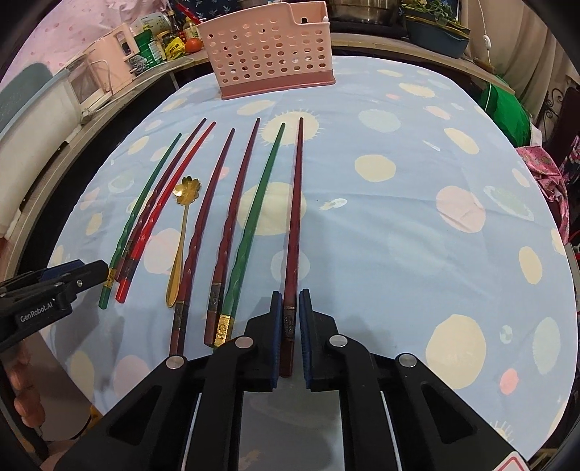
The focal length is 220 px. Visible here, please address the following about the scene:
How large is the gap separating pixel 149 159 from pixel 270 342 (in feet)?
0.942

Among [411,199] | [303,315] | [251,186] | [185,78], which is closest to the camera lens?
[303,315]

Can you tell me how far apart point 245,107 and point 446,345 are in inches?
13.17

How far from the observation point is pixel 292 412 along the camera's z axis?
3.76 inches

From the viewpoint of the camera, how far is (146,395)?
4.7 cm

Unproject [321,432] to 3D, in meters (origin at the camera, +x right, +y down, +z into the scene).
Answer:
(0.016, 0.100, 0.087)

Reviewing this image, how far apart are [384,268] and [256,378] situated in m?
0.098

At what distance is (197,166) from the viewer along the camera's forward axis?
0.684 ft

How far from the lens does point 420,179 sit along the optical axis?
0.518 ft

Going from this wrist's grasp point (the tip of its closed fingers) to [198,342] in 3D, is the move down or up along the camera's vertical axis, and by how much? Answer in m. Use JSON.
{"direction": "down", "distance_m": 0.025}

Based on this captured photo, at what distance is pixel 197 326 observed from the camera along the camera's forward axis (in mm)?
127

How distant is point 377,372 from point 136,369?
0.515ft

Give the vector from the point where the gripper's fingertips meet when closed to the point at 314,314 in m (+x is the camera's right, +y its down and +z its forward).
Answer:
(0.009, -0.005, -0.032)

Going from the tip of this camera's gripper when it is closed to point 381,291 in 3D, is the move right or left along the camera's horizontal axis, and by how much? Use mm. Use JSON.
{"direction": "right", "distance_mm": 51}

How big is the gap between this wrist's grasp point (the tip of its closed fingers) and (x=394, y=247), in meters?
0.074

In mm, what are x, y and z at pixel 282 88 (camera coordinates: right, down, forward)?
(-14, -233, 281)

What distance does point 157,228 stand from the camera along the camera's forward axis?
6.90 inches

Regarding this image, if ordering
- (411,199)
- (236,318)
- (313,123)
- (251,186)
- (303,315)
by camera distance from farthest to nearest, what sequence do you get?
(313,123) → (251,186) → (411,199) → (236,318) → (303,315)

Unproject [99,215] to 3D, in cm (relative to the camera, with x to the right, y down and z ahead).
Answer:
(-24.4, -3.6, 20.6)

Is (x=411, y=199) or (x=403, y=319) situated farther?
(x=411, y=199)

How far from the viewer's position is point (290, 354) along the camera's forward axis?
0.366 ft

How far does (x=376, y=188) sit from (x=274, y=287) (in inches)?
4.10

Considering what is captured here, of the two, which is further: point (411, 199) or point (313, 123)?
point (313, 123)

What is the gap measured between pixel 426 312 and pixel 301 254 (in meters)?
0.087

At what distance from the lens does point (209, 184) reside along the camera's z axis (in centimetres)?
18.6

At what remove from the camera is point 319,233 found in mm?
148
